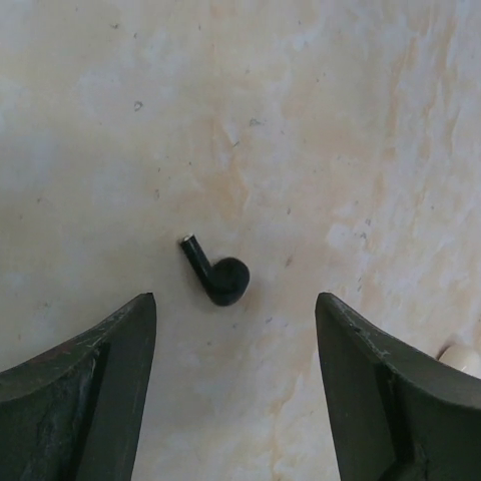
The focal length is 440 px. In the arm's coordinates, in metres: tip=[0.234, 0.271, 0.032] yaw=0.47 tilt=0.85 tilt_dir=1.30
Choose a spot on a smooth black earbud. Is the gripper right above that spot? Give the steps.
Smooth black earbud: at (223, 280)
Where the gripper would land: (206, 287)
Offset right in the picture ~ 0.008 m
Offset up in the picture ~ 0.002 m
Picture right, in the arm's axes = (cos(yaw), sin(yaw)) = (cos(0.47), sin(0.47)) = (0.892, 0.453)
Picture up, in the arm's axes = (-sin(yaw), cos(yaw)) = (-0.453, 0.892)
Move = offset right * picture right + offset up * picture up = 0.008 * (0.892, 0.453) + 0.002 * (-0.453, 0.892) = (0.006, 0.005) m
Goal = tip + move = (0.234, 0.271) + (0.006, 0.005) = (0.240, 0.276) m
Length of the move = sqrt(0.006**2 + 0.005**2) = 0.008 m
Lined up (within 0.02 m)? 0.008 < 0.02, so yes
